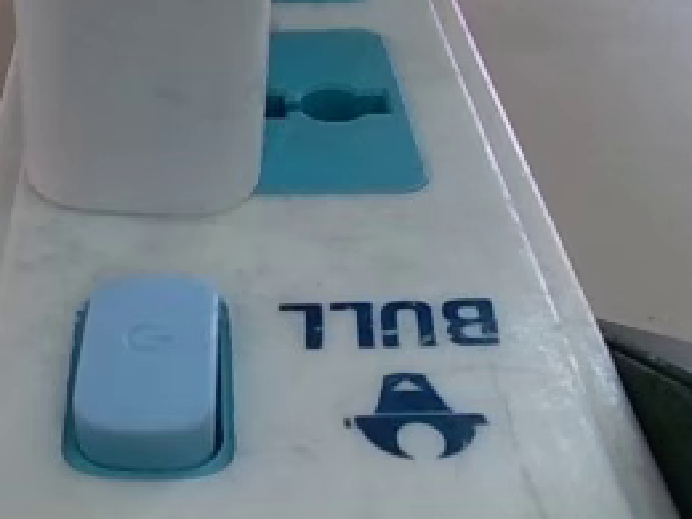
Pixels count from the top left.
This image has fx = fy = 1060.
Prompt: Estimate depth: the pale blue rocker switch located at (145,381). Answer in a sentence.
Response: The range from the camera to the pale blue rocker switch located at (145,381) is 0.080 m.

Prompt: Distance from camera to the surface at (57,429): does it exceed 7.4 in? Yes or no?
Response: no

